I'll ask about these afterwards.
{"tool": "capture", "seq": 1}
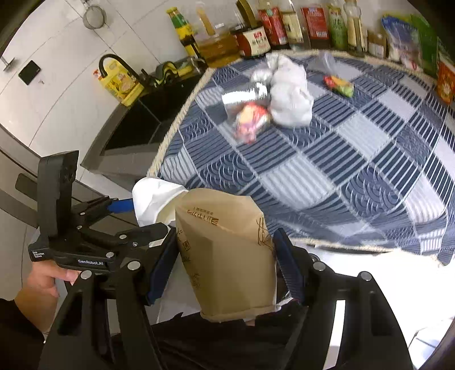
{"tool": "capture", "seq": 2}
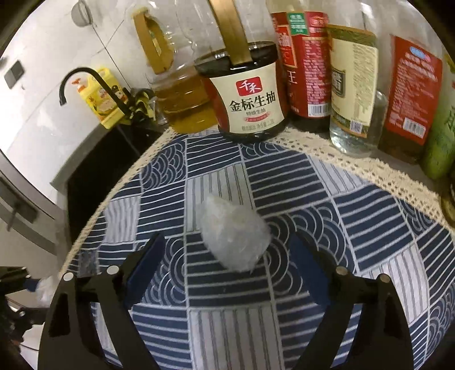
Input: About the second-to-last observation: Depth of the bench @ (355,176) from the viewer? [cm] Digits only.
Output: 18.3
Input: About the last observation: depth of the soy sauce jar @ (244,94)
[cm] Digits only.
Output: 16.0
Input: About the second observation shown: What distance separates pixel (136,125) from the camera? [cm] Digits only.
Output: 42.2
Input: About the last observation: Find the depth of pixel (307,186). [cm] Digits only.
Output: 15.8
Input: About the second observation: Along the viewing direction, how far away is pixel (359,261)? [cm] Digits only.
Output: 10.1
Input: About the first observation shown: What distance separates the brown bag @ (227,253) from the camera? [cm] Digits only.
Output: 8.5
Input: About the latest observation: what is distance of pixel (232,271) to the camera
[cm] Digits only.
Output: 13.5
